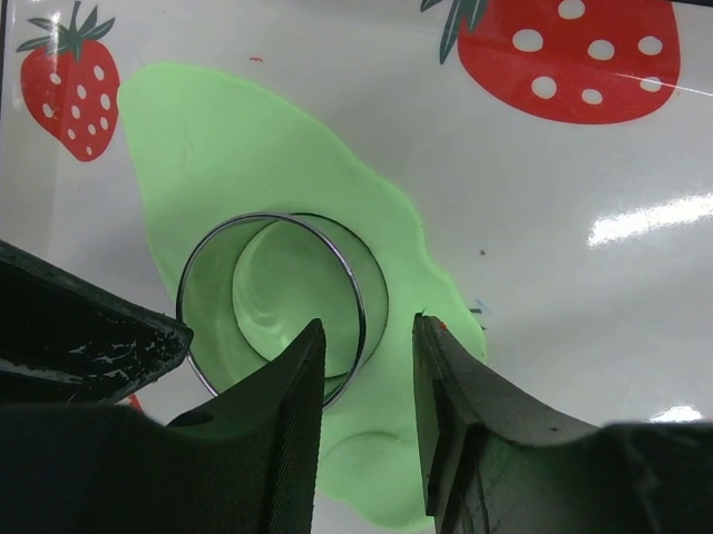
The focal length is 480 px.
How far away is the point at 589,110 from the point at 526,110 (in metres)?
0.019

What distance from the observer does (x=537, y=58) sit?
152 millimetres

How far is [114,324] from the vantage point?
0.138 metres

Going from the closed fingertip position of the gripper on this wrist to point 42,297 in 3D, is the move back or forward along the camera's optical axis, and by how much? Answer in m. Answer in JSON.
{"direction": "back", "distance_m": 0.028}

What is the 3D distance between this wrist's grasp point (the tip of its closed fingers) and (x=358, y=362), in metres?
0.037

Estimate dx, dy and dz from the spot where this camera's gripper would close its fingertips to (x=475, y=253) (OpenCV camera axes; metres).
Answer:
(0.036, -0.024, 0.018)

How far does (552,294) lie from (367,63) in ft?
0.339

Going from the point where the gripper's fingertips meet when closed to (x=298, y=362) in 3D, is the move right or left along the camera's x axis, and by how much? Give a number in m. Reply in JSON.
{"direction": "left", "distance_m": 0.019}

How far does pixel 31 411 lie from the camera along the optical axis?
36 mm

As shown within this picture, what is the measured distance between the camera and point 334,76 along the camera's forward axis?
0.176 metres

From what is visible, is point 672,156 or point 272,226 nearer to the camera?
point 672,156

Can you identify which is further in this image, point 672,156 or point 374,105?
point 374,105

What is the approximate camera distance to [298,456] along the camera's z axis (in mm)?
86

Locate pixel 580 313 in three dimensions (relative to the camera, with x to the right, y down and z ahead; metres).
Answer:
(0.076, 0.016, 0.158)

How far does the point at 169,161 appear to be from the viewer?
0.204 metres

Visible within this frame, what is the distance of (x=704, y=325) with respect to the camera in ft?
0.480

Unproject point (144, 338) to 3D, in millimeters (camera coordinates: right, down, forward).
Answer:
(-63, 22, 146)

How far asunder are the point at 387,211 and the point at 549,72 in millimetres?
70

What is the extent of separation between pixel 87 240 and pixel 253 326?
0.318 ft

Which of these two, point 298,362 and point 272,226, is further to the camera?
point 272,226

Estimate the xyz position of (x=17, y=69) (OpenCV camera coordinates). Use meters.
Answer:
(-0.159, -0.093, 0.230)

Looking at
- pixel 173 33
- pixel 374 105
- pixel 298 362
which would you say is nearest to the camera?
pixel 298 362

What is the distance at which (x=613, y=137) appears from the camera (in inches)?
5.81

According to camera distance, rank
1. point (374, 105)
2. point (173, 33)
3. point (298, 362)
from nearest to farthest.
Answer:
1. point (298, 362)
2. point (374, 105)
3. point (173, 33)

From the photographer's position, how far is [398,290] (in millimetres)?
178

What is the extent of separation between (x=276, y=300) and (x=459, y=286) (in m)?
0.070

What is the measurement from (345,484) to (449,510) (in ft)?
0.408
